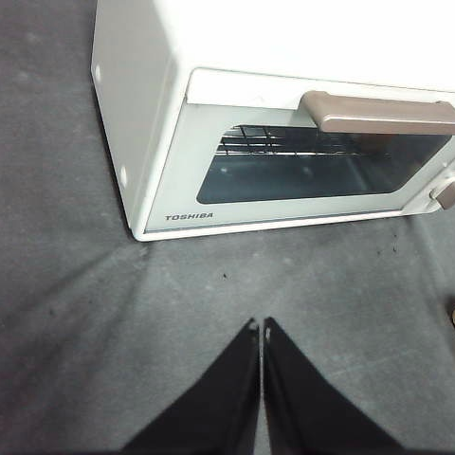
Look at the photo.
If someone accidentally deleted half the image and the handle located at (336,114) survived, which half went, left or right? Left.
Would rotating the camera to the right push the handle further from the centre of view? No.
